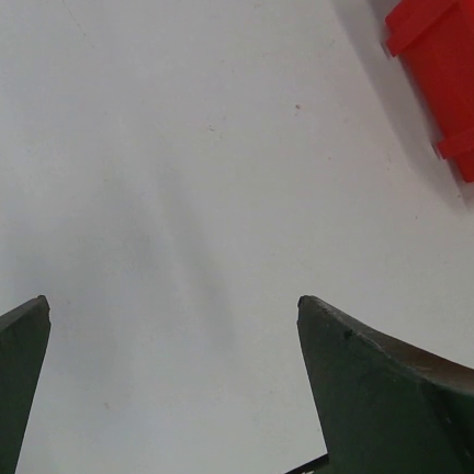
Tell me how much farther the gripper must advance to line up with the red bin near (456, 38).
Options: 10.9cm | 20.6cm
20.6cm
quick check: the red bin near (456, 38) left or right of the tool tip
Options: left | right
right
